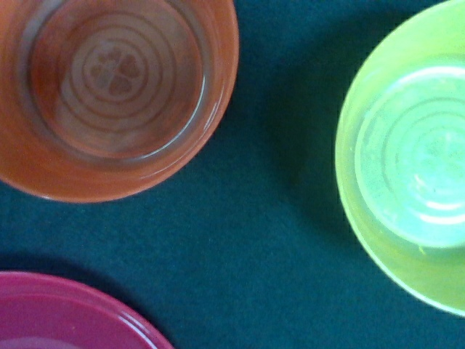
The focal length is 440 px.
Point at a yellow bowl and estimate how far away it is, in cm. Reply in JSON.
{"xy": [407, 159], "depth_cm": 21.2}
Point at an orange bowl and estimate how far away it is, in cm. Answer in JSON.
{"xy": [115, 86], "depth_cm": 21.4}
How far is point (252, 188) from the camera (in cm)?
21.5
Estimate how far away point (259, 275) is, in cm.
21.5
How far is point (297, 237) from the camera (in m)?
0.214
